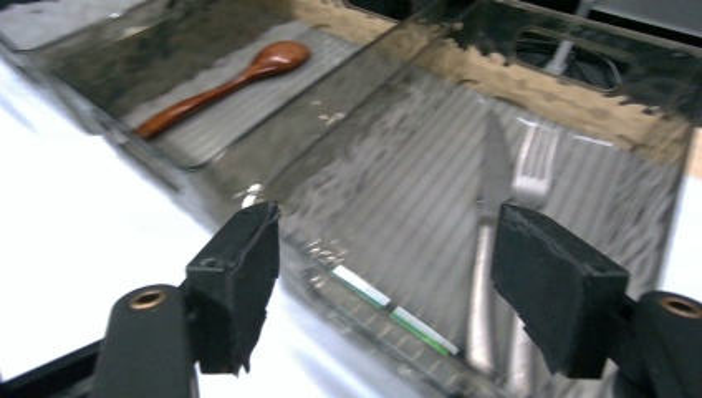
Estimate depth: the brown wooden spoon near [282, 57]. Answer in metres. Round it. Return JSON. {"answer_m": 0.34}
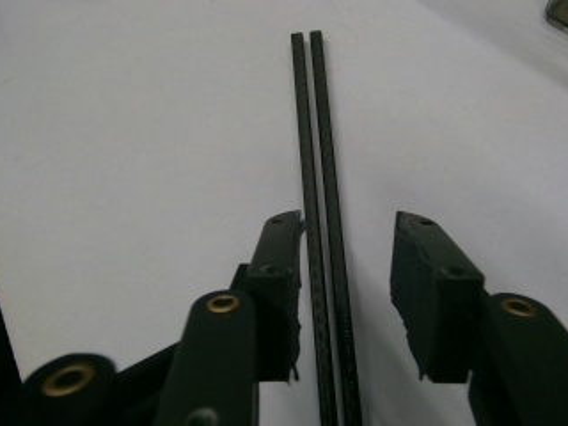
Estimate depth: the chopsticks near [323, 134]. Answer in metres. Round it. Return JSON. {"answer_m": 0.16}
